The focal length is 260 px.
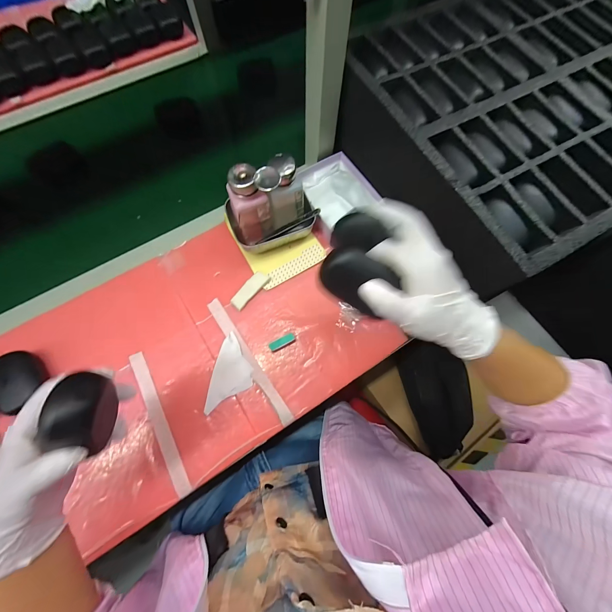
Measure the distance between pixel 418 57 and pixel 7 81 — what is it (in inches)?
31.96

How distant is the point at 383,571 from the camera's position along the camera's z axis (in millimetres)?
152

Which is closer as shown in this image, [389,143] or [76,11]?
[389,143]

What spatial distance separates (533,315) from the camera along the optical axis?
0.748 metres

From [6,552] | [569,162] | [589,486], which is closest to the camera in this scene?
[589,486]

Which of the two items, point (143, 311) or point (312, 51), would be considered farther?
point (143, 311)

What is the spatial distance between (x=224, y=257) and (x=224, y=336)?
0.454 ft

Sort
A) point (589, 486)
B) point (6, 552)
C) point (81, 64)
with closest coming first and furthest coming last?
point (589, 486), point (6, 552), point (81, 64)

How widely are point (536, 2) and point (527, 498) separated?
0.709 m

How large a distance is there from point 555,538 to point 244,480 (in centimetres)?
37.5

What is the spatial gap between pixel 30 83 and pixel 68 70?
8.0 cm

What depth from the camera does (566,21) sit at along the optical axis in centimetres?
40.2

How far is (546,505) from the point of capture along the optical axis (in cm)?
18.5

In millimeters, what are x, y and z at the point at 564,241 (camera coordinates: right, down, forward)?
(290, -72, 288)

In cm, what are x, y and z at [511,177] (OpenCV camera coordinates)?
(25.0, -15.6, 31.2)

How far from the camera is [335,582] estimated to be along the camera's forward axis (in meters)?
0.186

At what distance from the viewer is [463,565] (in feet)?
0.501

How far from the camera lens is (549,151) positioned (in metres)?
0.328

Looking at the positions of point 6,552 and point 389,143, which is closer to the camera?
point 6,552

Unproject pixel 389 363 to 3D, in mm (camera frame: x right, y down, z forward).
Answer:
(190, 132, 588)

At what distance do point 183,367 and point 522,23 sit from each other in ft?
2.448

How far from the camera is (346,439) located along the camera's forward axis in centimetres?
32.6

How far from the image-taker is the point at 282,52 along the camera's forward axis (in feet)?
1.857
